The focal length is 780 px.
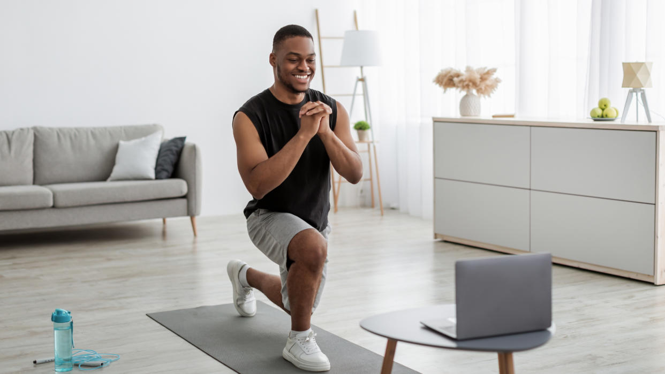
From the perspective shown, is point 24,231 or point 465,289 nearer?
point 465,289

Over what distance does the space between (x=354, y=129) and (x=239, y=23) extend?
140 cm

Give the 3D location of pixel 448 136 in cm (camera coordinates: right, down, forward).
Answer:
(79, -34, 529)

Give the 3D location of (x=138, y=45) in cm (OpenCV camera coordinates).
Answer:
(-161, -117, 648)

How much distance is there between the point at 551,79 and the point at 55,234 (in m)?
3.81

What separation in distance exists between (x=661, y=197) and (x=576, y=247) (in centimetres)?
62

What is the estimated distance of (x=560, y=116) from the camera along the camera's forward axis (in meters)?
5.21

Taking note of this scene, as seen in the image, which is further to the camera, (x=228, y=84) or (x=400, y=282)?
(x=228, y=84)

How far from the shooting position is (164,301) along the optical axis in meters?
3.91

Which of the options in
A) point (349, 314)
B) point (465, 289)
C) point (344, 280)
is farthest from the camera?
point (344, 280)

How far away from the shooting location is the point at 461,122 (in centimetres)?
518

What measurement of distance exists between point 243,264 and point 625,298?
188 centimetres

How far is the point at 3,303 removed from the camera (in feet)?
12.8

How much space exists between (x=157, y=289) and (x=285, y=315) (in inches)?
35.7

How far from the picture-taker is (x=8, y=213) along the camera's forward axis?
5238mm

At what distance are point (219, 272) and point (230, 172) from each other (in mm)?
2442

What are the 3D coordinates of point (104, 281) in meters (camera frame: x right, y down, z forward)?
(-1.27, 0.53, 4.38)

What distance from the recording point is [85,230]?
612 centimetres

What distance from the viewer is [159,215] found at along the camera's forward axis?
5695mm

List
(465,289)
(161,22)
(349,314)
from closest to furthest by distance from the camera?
(465,289) < (349,314) < (161,22)

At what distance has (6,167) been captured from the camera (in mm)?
5637

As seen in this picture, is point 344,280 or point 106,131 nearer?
point 344,280

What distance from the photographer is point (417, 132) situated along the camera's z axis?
670cm
